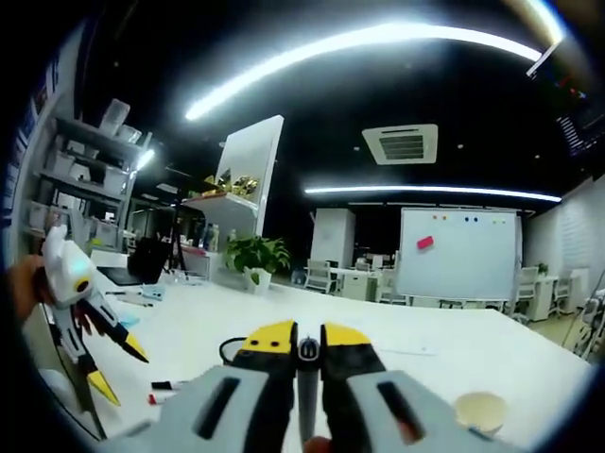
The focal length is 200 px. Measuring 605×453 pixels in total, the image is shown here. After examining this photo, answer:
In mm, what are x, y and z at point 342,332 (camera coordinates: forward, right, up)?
(90, 16, -54)

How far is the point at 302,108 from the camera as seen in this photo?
2.16 meters

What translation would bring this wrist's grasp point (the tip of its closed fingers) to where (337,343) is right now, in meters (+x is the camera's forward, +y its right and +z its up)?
(-0.049, 0.000, 0.002)

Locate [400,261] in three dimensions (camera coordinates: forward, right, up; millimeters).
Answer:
(1207, 587, -230)

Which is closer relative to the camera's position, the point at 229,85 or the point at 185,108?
the point at 229,85

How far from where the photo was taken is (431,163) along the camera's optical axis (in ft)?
9.05

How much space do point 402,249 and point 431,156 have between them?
1.93m

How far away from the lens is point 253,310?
691 millimetres

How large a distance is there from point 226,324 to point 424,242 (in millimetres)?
1196

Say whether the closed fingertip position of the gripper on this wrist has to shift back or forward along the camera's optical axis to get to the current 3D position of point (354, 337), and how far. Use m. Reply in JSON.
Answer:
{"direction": "back", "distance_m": 0.044}

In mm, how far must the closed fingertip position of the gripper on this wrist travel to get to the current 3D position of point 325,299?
975

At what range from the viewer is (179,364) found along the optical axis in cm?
23.2

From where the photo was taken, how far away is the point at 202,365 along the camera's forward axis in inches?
10.23

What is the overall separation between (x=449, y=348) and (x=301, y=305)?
659mm

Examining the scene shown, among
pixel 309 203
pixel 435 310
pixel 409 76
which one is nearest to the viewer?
pixel 435 310

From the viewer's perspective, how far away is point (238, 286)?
103.4cm

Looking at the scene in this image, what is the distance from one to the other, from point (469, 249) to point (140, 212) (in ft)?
24.43

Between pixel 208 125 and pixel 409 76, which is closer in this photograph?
pixel 409 76

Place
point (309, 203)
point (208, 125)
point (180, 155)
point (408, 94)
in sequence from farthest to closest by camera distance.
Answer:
point (309, 203)
point (180, 155)
point (208, 125)
point (408, 94)

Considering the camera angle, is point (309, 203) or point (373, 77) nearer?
point (373, 77)

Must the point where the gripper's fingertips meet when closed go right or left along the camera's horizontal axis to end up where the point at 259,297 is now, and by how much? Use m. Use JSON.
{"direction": "left", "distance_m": 0.261}

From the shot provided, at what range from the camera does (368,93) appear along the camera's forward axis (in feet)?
5.74

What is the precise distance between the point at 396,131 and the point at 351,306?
2.03 meters

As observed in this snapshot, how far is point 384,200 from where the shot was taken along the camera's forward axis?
16.987ft

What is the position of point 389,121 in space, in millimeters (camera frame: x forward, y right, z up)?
(1978, 928, 1249)

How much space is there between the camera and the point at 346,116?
2194 millimetres

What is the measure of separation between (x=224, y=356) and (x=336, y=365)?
0.663 ft
